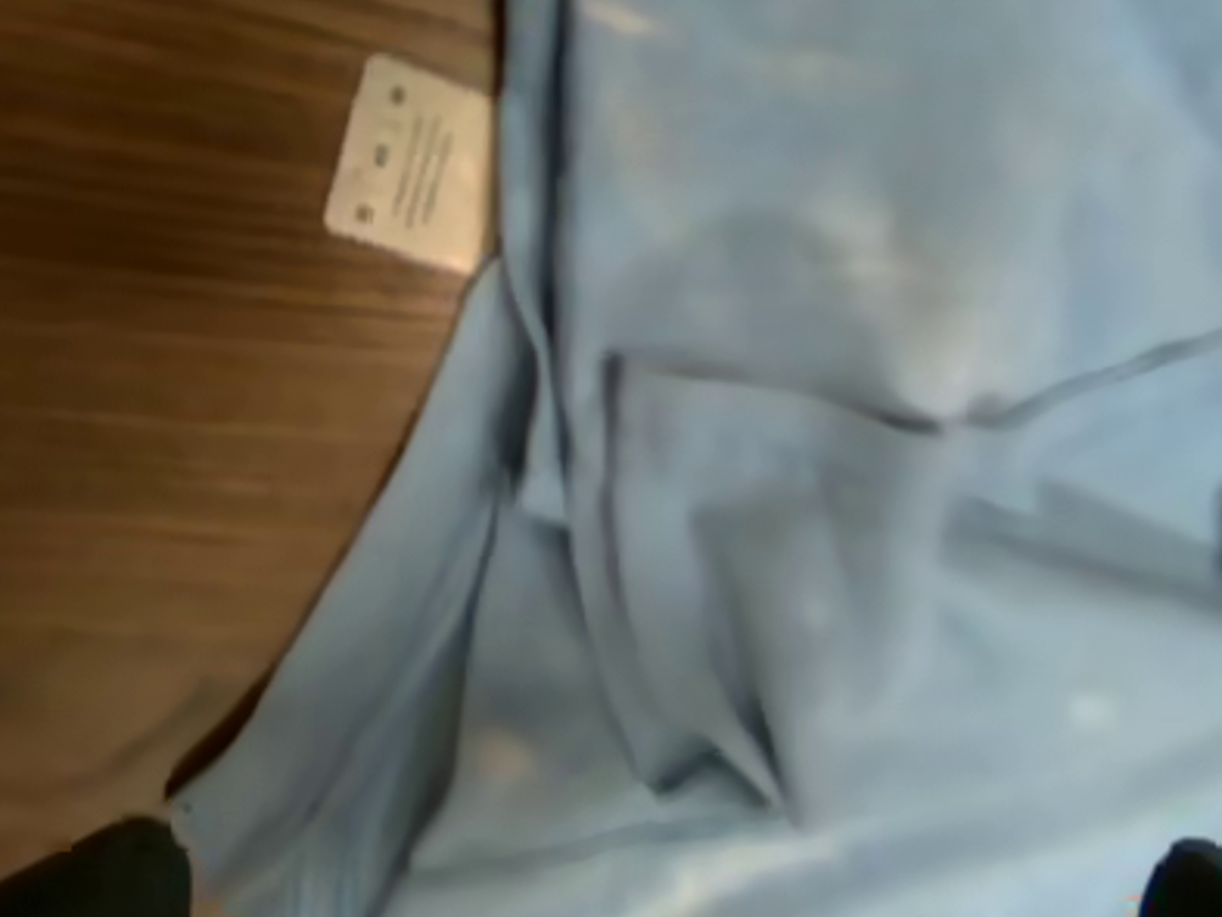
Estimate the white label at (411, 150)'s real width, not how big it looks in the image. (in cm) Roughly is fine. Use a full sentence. For the white label at (411, 150), the width is 2 centimeters.
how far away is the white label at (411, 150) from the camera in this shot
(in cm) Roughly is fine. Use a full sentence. From the viewpoint of this photo, the white label at (411, 150) is 15 centimeters away.
